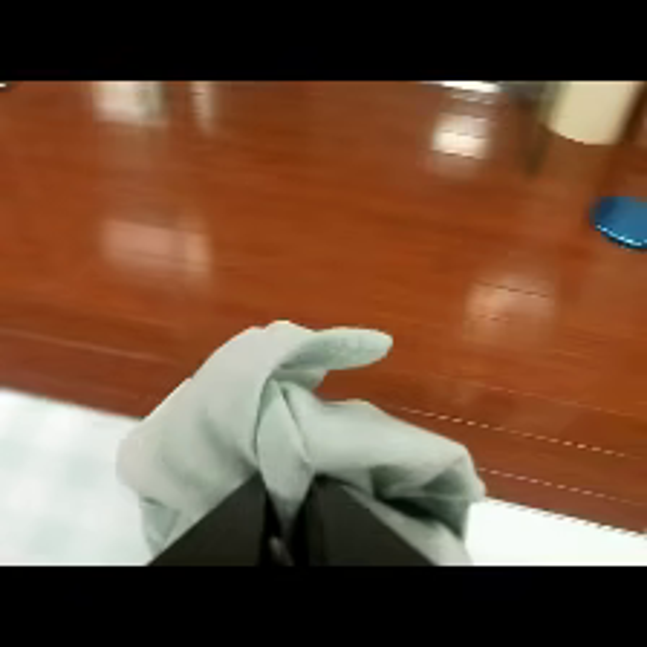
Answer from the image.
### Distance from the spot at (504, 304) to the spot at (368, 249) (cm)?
about 16.6cm

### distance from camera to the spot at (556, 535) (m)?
about 0.658m

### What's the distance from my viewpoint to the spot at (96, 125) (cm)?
about 92.3cm

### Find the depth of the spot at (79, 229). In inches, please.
about 31.2in

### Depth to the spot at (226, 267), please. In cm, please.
about 75.8cm

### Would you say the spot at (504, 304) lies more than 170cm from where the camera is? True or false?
false

